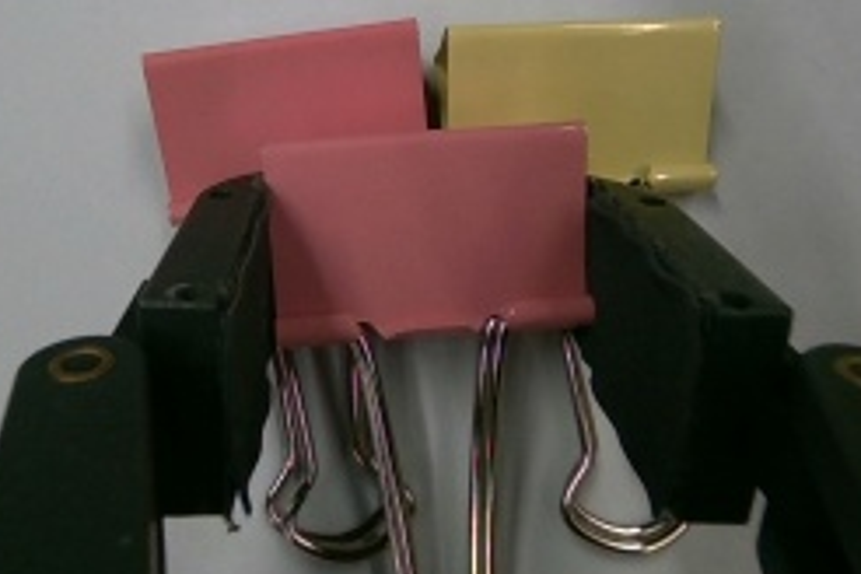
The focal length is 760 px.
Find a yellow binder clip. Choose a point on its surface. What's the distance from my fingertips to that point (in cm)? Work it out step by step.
Where the fingertips would meet: pixel (413, 222), depth ≈ 11.2 cm
Yellow binder clip: pixel (579, 75), depth ≈ 11.2 cm
Ahead = object depth − fingertip depth = 11.2 − 11.2 = 0.0 cm
Right of the fingertips ≈ 2.5 cm
Down from the fingertips ≈ -2.2 cm
Straight-line distance = √(ahead² + right² + down²) = √(0.0² + 2.5² + (-2.2)²) = 3.3 cm
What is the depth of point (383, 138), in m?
0.084
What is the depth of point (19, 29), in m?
0.136
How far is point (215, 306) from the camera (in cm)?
6.7
